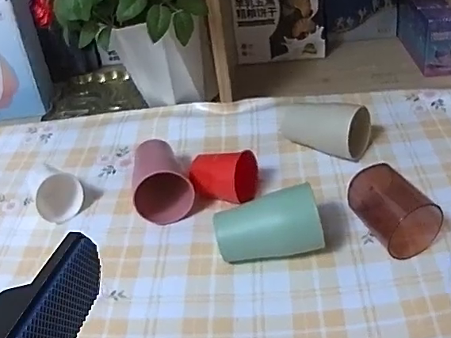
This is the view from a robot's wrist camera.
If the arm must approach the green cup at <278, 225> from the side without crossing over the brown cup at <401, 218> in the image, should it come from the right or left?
Left.
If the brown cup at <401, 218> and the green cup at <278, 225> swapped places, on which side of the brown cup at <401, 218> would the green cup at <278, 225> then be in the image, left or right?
Right.
